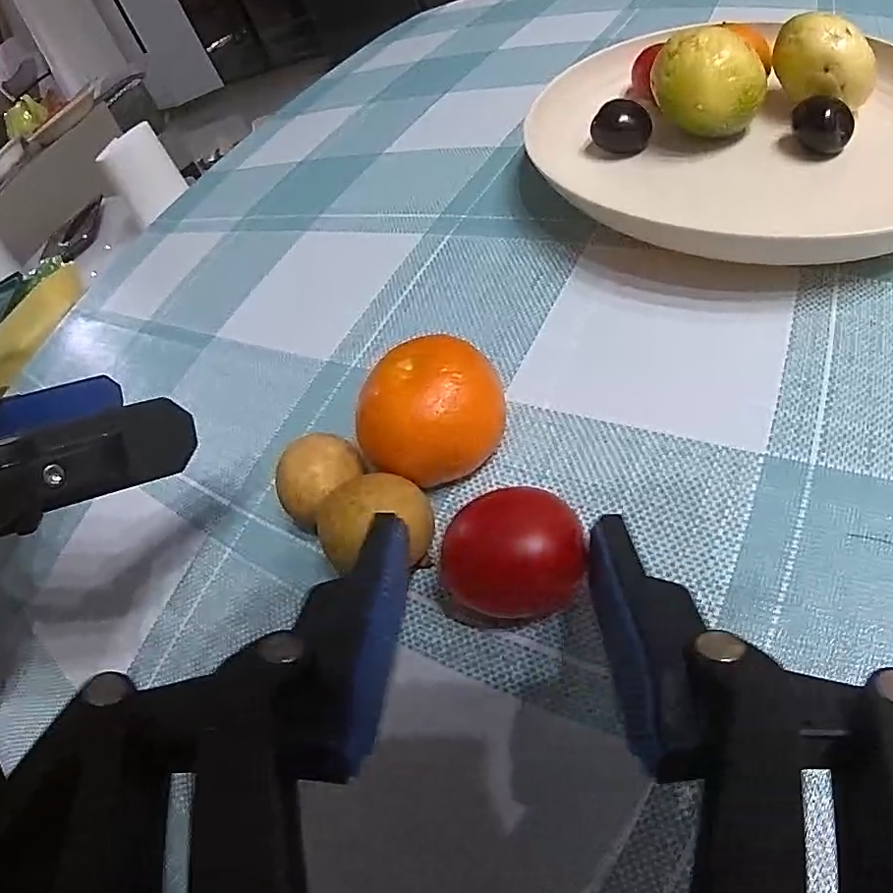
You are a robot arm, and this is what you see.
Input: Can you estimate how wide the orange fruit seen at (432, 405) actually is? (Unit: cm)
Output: 3.8 cm.
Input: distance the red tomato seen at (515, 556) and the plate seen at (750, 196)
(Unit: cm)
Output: 16.0 cm.
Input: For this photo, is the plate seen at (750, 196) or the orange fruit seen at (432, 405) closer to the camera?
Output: The orange fruit.
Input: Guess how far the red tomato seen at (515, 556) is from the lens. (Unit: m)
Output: 0.118 m.
